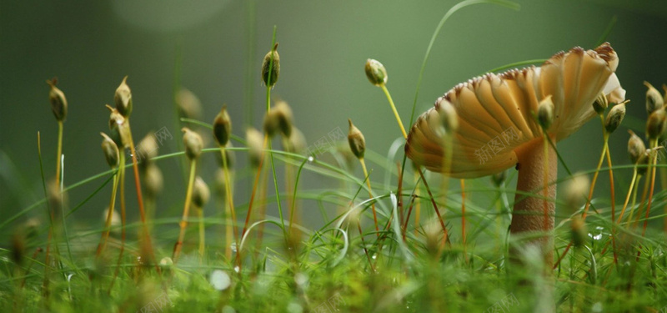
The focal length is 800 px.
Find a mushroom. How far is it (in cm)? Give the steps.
Location: (519, 128)
Edge pixels: (450, 176), (617, 58)
Apparent size = sqrt((617 - 450)**2 + (176 - 58)**2) = 204 px
Actual size ~ 2.8 cm
Depth = focal length * actual size / apparent size = 800 * 2.8 / 204 = 11.0 cm
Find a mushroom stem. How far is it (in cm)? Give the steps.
Location: (536, 200)
Edge pixels: (534, 138), (546, 264)
Apparent size = sqrt((546 - 534)**2 + (264 - 138)**2) = 127 px
Actual size ~ 1.8 cm
Depth = focal length * actual size / apparent size = 800 * 1.8 / 127 = 11.3 cm
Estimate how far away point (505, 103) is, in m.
0.105
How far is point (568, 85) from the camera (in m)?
0.105
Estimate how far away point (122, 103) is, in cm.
10.9
